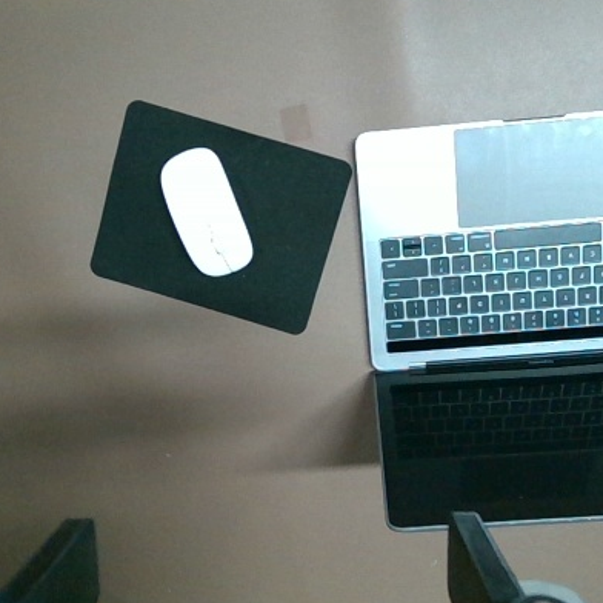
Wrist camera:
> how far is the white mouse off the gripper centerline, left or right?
That's 9.0cm to the left.
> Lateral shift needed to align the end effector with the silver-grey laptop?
Approximately 20.9cm to the right.
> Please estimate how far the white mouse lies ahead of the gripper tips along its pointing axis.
About 35.8cm.
